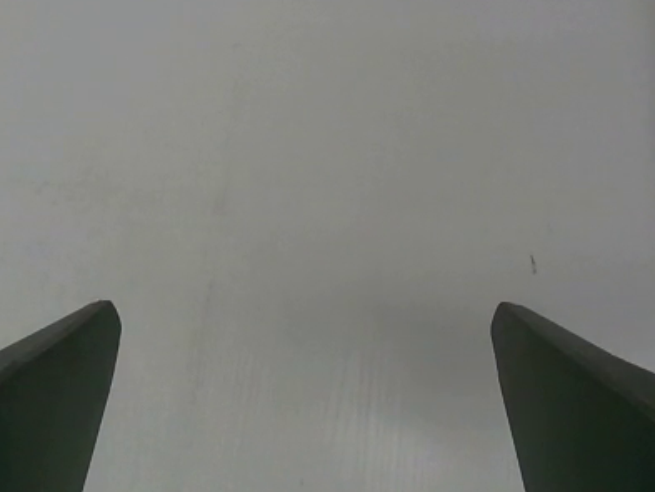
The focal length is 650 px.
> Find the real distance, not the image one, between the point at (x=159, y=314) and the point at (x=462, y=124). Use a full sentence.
Measured point to point, the point at (x=159, y=314) and the point at (x=462, y=124) are 25.0 centimeters apart.
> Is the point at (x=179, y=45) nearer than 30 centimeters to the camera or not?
no
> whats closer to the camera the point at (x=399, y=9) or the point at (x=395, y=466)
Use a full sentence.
The point at (x=399, y=9) and the point at (x=395, y=466) differ in depth, and the closer of them is the point at (x=395, y=466).
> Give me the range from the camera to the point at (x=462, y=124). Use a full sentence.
From the viewpoint of this photo, the point at (x=462, y=124) is 44.2 centimeters away.
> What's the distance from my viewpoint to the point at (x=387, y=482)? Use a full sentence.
The camera is separated from the point at (x=387, y=482) by 40.5 centimeters.
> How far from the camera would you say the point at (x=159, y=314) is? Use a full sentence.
From the lens, the point at (x=159, y=314) is about 46.2 centimeters away.
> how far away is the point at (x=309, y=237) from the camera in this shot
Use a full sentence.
Along the camera's viewing axis, the point at (x=309, y=237) is 44.9 centimeters out.
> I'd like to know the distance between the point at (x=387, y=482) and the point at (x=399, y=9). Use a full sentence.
The actual distance between the point at (x=387, y=482) and the point at (x=399, y=9) is close to 32.5 centimeters.
